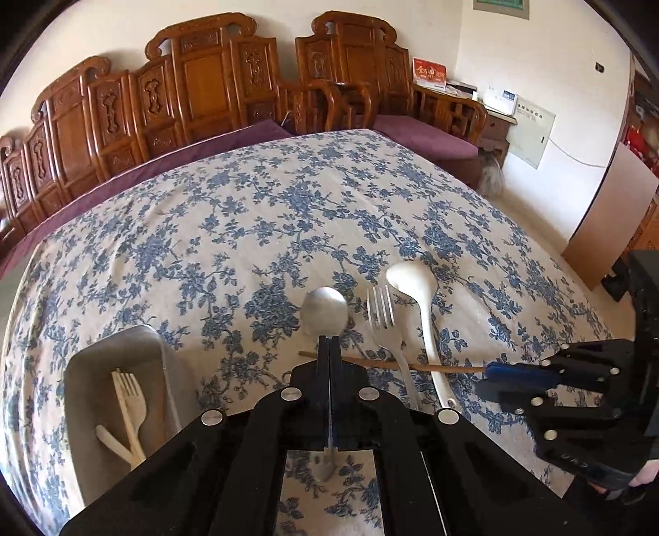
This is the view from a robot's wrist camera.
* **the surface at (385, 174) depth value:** 42.5 cm
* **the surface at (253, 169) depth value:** 42.6 cm
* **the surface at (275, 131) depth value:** 88.2 cm
